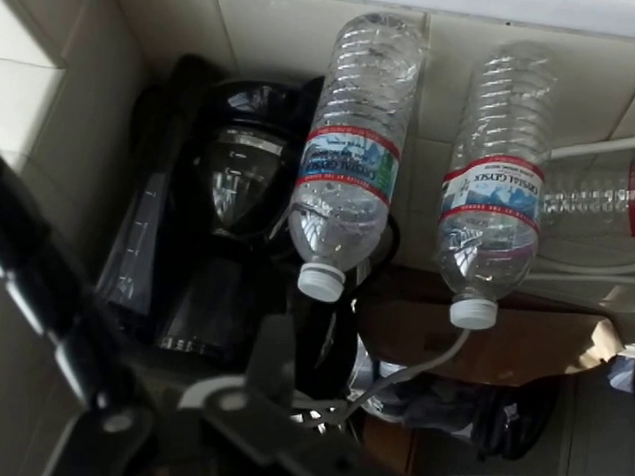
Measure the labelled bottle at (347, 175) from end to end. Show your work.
Physical size ≈ 20.1 cm
Endpoints: (317, 300), (386, 14)
Size in the image = √((386 − 317)² + (300 − 14)²) = 294 px
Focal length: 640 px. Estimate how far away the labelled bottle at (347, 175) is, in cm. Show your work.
Depth = focal length × physical size / size in the image = 640 × 20.1 / 294 = 43.8 cm
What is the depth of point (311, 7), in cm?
44.1
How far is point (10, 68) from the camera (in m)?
0.440
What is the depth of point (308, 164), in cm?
40.8
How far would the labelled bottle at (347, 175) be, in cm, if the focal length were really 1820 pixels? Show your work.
Depth = focal length × physical size / size in the image = 1820 × 20.1 / 294 = 124.4 cm
